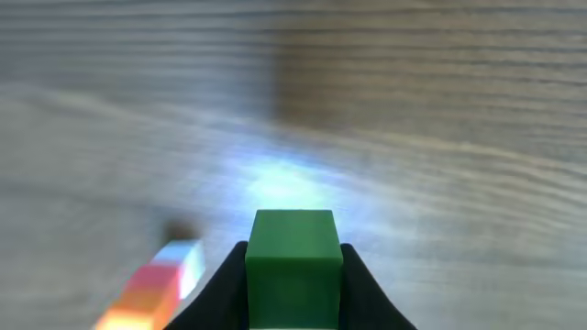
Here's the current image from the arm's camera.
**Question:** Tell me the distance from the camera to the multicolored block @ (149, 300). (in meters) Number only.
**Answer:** 0.171

